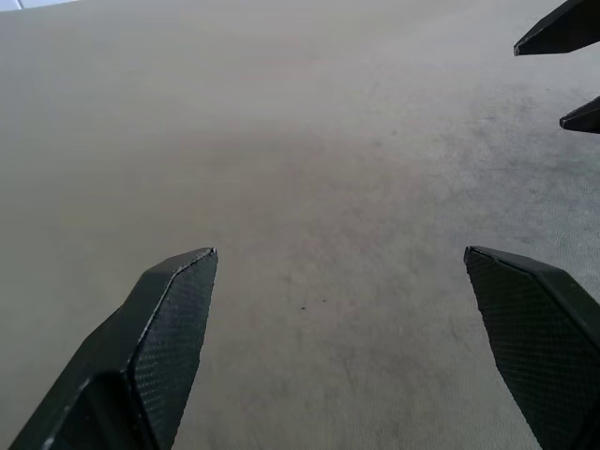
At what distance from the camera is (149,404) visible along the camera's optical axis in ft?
0.202

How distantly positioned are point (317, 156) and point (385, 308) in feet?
0.356

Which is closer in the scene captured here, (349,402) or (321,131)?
(349,402)

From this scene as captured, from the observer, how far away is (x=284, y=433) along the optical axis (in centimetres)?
11.5

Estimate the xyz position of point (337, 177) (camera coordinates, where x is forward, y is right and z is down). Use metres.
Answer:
(0.206, 0.021, -0.028)

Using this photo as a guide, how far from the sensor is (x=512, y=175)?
8.13 inches

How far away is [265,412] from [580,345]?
0.092m

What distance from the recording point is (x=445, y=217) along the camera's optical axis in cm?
18.3

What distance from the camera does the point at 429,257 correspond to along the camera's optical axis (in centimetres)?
16.5

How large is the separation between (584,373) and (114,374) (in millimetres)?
75

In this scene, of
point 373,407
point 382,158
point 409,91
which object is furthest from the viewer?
point 409,91

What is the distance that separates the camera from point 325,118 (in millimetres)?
252

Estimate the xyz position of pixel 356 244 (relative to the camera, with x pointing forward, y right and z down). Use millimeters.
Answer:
(171, 26, 7)

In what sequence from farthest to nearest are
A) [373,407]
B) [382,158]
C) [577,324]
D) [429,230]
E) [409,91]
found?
[409,91], [382,158], [429,230], [373,407], [577,324]

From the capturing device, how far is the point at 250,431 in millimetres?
115

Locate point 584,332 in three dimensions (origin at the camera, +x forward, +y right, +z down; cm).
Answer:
(6.0, 4.7, 1.7)

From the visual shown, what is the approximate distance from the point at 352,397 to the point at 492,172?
0.501ft

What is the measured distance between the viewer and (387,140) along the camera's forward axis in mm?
232

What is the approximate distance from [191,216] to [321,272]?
0.074 m

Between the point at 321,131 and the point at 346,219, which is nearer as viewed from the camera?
the point at 346,219

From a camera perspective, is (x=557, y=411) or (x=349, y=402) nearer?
(x=557, y=411)

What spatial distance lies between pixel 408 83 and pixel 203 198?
19.0 cm

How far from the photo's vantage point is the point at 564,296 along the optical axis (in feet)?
0.221
